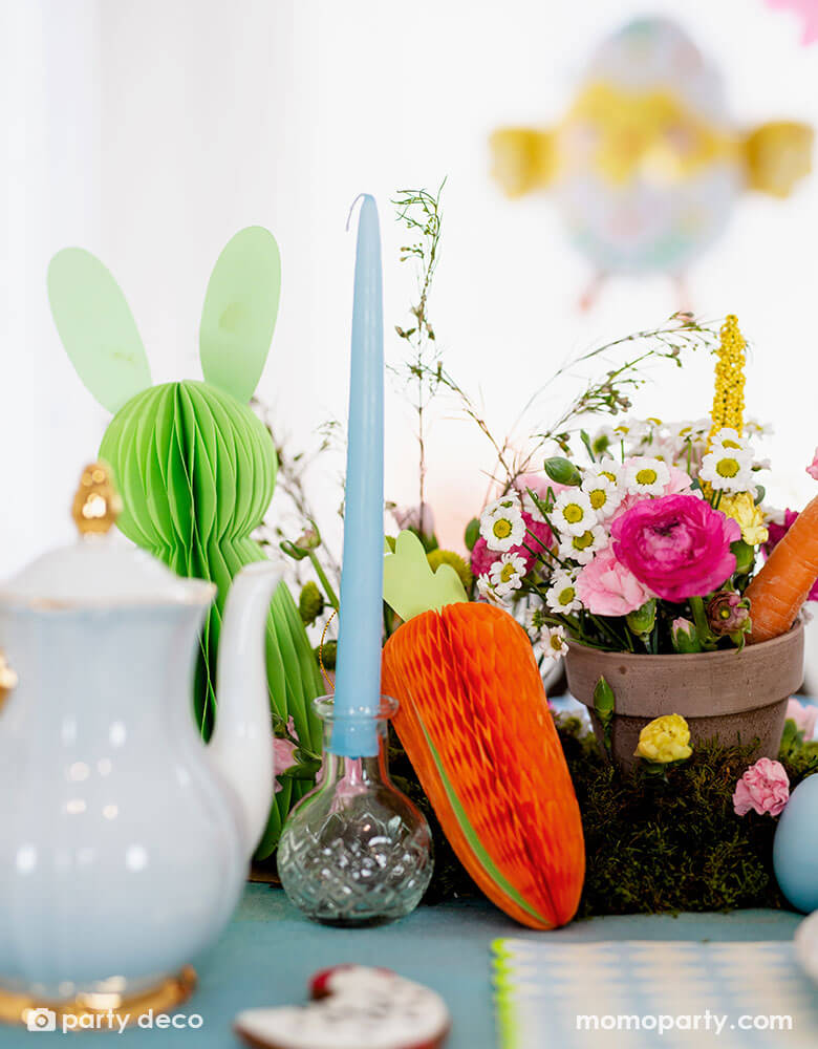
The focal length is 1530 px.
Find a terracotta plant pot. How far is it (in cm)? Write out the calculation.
Position in the image: (693, 692)
Opposite edges: (572, 692), (800, 684)
Span in the image = sqrt((800 - 572)^2 + (692 - 684)^2) = 228 px
Real span ≈ 10.6 cm
Distance = focal length * real span / span in the image = 1530 * 10.6 / 228 = 71.1 cm
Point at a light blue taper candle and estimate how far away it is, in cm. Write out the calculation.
Position in the image: (362, 508)
Opposite edges: (358, 755), (370, 197)
Span in the image = sqrt((370 - 358)^2 + (755 - 197)^2) = 558 px
Real span ≈ 23.3 cm
Distance = focal length * real span / span in the image = 1530 * 23.3 / 558 = 63.9 cm
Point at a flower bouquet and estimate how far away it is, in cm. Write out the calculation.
Position in the image: (653, 577)
Opposite edges: (622, 423), (688, 753)
Span in the image = sqrt((688 - 622)^2 + (753 - 423)^2) = 337 px
Real span ≈ 15.7 cm
Distance = focal length * real span / span in the image = 1530 * 15.7 / 337 = 71.3 cm
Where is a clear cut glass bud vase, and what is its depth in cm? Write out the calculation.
Position in the image: (356, 839)
Opposite edges: (330, 697), (356, 923)
Span in the image = sqrt((356 - 330)^2 + (923 - 697)^2) = 227 px
Real span ≈ 9.6 cm
Distance = focal length * real span / span in the image = 1530 * 9.6 / 227 = 64.7 cm
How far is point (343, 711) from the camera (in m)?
0.64
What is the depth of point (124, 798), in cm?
54.3
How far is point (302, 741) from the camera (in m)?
0.72
